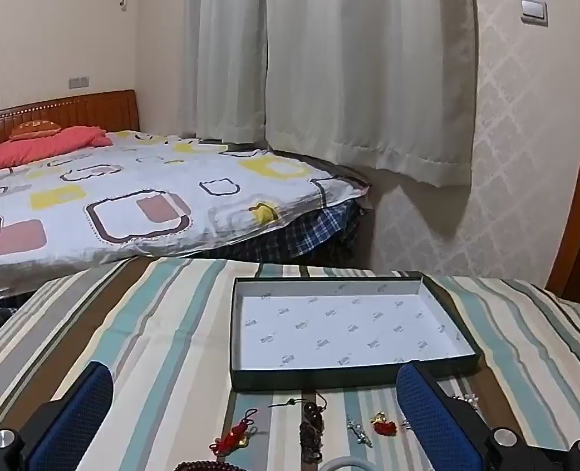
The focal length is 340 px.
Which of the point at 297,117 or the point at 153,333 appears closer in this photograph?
the point at 153,333

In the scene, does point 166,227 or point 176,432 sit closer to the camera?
point 176,432

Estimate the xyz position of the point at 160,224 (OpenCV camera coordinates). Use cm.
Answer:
(-31.4, -3.0, 79.3)

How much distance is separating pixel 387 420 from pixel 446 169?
79.9 cm

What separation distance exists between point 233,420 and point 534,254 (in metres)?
0.978

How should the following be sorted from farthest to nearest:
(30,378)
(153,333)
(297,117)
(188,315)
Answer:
(297,117)
(188,315)
(153,333)
(30,378)

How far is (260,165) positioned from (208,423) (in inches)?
40.77

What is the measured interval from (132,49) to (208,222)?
241.3cm

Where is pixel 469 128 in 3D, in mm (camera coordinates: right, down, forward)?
(543, -331, 899)

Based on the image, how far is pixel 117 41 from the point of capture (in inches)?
88.07

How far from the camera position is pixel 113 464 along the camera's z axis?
0.794 feet

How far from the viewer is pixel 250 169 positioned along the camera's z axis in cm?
118.8

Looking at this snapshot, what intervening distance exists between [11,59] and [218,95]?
1.788 meters

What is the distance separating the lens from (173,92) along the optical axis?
6.982 feet

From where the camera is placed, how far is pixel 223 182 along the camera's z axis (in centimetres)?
105.2

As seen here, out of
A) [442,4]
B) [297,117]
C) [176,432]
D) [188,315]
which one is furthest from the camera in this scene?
[297,117]

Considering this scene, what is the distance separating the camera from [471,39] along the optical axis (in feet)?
2.623

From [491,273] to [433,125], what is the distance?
497 mm

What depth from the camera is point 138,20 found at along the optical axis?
2232 millimetres

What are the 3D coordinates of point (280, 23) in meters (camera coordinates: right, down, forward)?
(-0.015, -0.831, 1.159)

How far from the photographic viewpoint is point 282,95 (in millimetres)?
1318

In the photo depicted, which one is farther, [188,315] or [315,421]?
[188,315]

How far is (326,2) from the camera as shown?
1001 mm
